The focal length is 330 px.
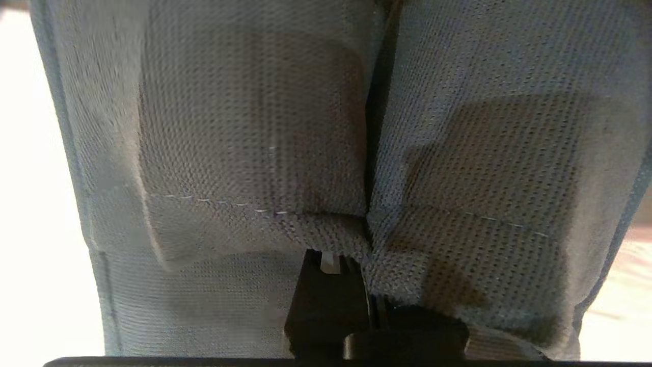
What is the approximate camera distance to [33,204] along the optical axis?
304mm

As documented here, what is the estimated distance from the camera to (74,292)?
29.5 centimetres

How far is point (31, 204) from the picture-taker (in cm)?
30.5

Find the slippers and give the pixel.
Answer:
(265,152)
